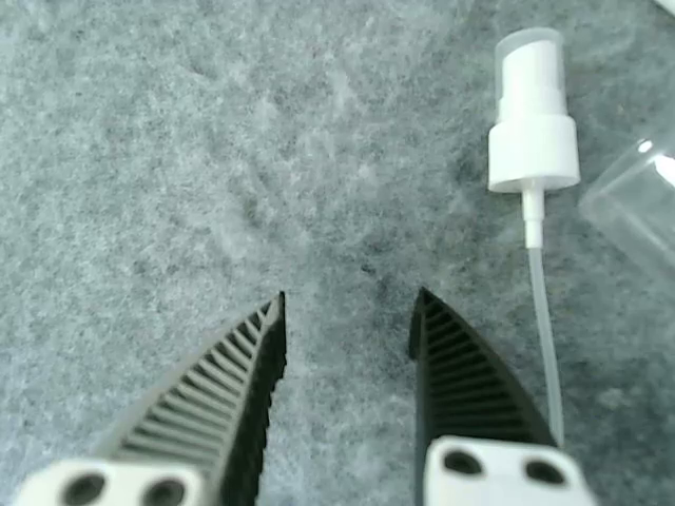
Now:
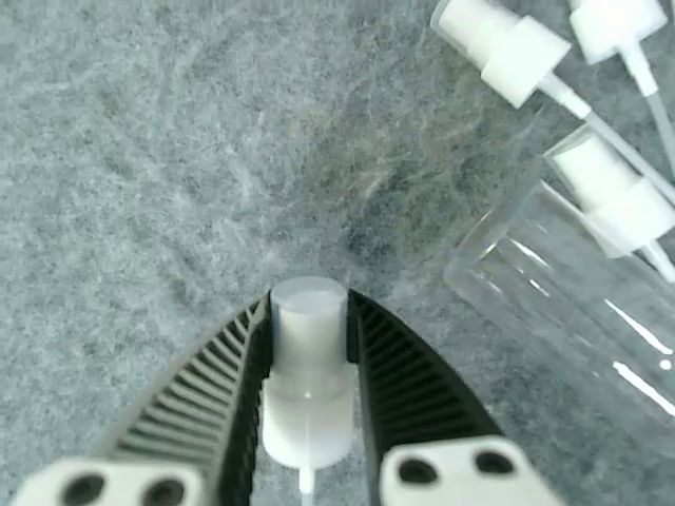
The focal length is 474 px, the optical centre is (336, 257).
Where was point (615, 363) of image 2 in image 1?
out of view
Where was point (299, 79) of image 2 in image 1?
out of view
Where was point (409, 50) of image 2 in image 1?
out of view
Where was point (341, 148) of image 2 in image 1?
[457, 61]
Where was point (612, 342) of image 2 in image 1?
out of view
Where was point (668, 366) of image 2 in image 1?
out of view
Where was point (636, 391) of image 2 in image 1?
out of view
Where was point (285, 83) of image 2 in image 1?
out of view
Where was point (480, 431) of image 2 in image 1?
on the gripper
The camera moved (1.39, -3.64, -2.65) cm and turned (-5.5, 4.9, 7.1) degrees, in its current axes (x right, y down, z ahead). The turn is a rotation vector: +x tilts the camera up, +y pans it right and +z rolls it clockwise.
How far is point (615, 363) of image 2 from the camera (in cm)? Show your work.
Match in image 1: out of view, so can't triangulate
Depth by eye ~ 15.7 cm
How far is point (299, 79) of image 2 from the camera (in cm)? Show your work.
Match in image 1: out of view, so can't triangulate
Depth by eye ~ 16.3 cm
